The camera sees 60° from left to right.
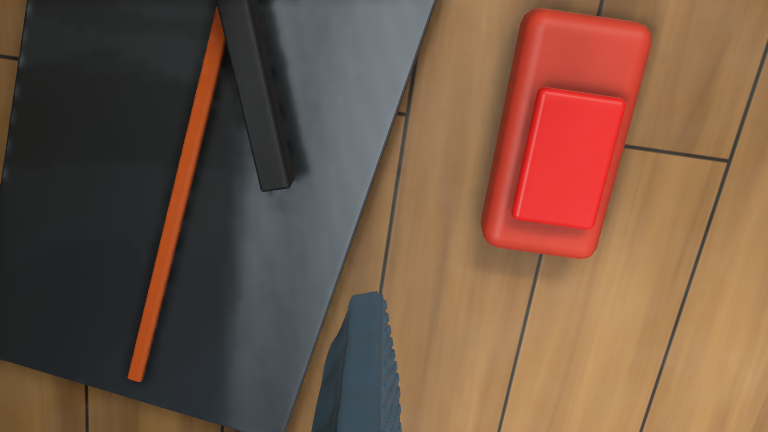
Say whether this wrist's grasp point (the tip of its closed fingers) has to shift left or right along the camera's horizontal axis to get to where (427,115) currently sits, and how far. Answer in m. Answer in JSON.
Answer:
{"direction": "right", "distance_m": 0.024}

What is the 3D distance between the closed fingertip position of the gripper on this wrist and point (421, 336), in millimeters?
258

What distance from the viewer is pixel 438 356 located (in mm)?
458

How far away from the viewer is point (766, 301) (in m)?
0.435

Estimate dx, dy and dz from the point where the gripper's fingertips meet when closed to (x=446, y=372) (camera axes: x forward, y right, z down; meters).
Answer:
(0.262, 0.041, 0.072)

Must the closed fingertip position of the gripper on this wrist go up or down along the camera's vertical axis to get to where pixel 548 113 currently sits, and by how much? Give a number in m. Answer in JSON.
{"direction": "up", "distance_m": 0.093}

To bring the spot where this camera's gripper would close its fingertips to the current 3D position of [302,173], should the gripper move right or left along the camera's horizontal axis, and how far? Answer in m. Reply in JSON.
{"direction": "left", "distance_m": 0.053}

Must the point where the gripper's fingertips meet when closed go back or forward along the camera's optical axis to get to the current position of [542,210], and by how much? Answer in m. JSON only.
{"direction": "forward", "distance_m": 0.171}

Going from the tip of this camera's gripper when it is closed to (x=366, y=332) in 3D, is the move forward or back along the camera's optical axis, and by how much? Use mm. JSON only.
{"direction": "back", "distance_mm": 28}

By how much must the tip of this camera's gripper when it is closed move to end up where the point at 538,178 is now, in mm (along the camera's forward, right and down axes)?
(165, 83, -59)

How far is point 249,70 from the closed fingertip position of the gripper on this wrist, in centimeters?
21.1

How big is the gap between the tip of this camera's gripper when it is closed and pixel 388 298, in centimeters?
24.4

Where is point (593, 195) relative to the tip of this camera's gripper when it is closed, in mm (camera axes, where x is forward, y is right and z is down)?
(167, 114, -50)

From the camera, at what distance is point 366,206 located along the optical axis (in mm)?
422

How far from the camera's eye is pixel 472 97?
0.396 metres

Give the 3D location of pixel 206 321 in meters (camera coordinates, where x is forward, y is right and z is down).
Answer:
(0.439, -0.118, 0.070)

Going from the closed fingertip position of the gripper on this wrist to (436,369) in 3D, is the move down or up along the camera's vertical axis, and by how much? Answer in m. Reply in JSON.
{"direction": "down", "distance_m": 0.069}

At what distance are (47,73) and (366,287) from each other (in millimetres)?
234

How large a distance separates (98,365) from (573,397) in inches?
13.05

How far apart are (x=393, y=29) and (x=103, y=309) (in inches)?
10.36
